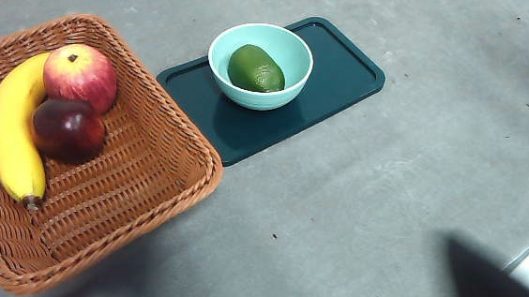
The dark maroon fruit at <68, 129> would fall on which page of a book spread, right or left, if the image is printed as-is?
Left.
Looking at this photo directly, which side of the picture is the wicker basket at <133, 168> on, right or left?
Left.
